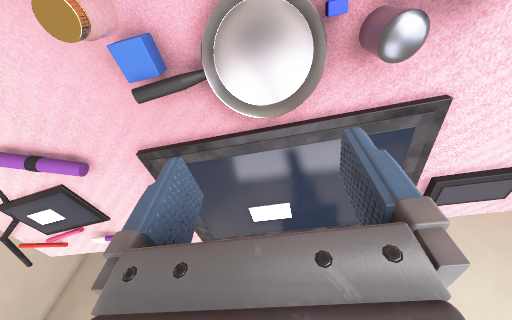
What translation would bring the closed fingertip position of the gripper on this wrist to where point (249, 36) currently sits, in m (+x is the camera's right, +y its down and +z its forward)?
(-0.013, -0.172, 0.147)

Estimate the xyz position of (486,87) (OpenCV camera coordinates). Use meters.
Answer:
(0.363, -0.114, 0.322)

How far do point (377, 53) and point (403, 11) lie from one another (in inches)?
1.66

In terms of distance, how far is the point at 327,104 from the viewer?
1.131ft

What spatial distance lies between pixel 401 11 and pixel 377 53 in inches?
1.64

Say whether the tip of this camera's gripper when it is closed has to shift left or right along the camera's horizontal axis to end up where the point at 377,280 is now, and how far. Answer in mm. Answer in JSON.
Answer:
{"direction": "right", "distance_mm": 25}

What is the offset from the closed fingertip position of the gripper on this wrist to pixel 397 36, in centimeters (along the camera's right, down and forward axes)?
(15.1, -14.0, 9.3)

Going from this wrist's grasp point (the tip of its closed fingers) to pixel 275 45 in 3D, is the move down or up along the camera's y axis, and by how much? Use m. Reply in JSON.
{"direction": "up", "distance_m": 0.163}

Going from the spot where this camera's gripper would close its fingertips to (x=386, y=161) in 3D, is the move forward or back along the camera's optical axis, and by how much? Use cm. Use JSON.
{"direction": "back", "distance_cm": 4.5}

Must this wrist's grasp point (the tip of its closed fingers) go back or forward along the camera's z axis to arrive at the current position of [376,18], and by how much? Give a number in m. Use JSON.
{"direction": "forward", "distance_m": 0.114}

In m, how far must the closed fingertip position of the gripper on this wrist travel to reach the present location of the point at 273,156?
0.266

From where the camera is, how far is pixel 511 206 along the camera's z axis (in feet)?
1.684

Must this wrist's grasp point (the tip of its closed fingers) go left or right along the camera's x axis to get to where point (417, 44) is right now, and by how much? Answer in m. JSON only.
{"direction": "right", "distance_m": 0.176}

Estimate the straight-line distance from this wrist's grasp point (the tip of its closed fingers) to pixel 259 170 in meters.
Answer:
0.289

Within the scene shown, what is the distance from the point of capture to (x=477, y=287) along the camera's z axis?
110.7cm

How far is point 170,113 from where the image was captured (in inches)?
14.18

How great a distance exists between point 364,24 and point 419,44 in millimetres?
72

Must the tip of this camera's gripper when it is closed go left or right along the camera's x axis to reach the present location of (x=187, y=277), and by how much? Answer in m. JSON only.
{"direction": "left", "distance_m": 0.025}

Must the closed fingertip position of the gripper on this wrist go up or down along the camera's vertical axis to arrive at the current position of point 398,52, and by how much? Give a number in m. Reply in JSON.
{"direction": "up", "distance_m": 0.128}

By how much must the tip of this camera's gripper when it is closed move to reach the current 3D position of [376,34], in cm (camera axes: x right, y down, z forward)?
(13.5, -14.9, 10.5)
